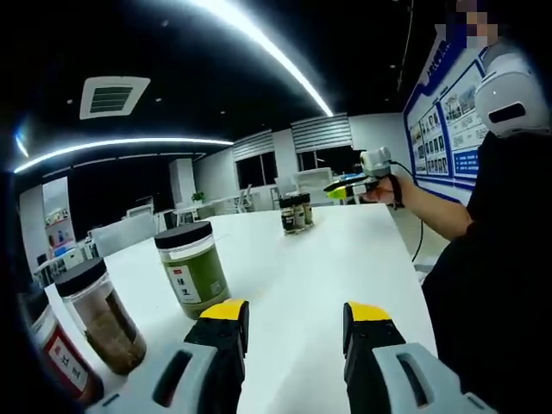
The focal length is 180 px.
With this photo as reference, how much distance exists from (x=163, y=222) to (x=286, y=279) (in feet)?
17.506

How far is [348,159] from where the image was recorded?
4.075m

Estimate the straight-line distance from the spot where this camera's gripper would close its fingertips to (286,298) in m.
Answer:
0.129

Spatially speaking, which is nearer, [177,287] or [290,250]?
[177,287]

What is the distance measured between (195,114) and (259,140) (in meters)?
2.428

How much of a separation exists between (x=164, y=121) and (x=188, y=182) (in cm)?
322.3

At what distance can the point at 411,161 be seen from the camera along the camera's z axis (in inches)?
129.27

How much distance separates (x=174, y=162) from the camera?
499.3 cm

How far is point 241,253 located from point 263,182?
16.364 feet

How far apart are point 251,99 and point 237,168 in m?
2.806

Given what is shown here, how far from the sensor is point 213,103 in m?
2.587

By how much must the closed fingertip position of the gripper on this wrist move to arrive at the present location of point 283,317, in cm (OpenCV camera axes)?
(-0.6, 6.6, 7.6)

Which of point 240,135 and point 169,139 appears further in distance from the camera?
point 240,135

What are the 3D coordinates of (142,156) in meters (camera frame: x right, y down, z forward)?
(-4.116, -1.812, 3.575)

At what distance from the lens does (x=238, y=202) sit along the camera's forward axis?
4.055 metres

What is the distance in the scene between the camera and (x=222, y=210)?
13.515ft

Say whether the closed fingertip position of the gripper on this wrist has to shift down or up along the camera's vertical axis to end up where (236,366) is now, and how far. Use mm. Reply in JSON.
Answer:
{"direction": "down", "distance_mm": 17}

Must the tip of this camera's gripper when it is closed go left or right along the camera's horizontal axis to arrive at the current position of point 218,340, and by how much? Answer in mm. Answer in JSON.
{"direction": "left", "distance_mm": 30}

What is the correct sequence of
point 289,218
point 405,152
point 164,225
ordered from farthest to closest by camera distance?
point 164,225 → point 405,152 → point 289,218

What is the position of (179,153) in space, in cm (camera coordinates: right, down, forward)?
(-353.5, -215.8, 474.1)

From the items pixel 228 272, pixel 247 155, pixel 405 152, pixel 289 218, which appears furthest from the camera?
pixel 247 155

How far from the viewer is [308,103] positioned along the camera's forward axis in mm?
3466

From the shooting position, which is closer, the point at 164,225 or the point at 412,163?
the point at 412,163

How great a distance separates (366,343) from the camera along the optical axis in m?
0.060

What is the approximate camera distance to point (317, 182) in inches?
76.06

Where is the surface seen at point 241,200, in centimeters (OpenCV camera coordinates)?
(-104.7, -45.3, 380.9)

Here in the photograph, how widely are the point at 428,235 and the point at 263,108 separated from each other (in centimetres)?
386.5
